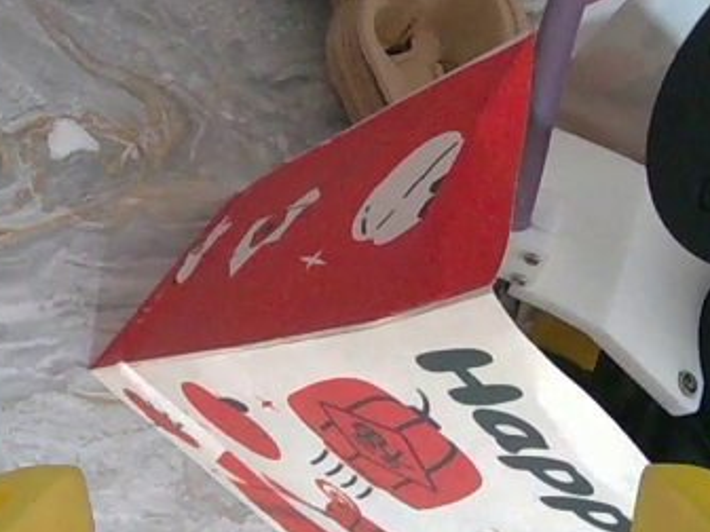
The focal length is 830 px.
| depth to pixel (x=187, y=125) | 39.0 cm |
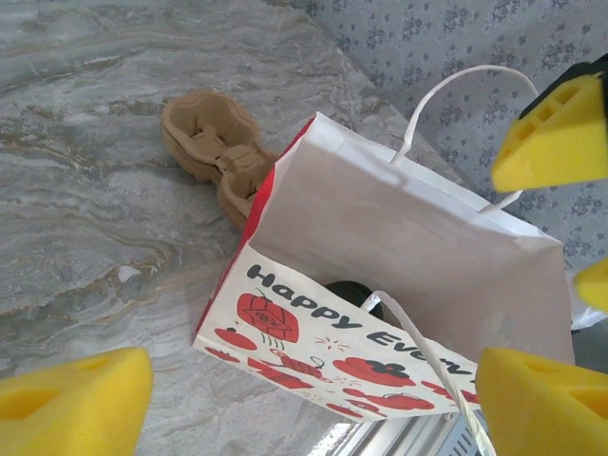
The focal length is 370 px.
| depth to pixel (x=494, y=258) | 30.1 cm |
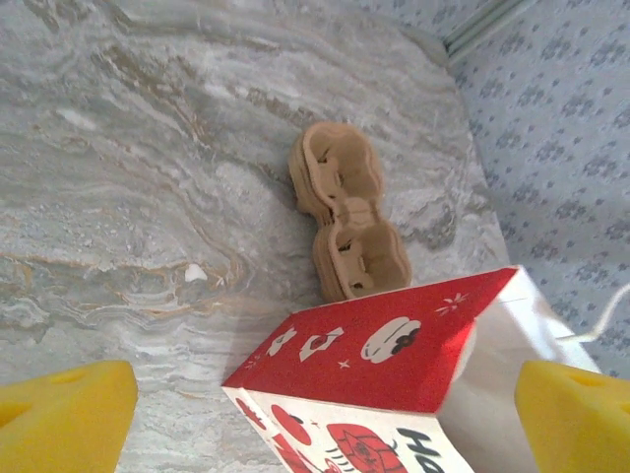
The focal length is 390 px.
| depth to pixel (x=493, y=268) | 67.7 cm |
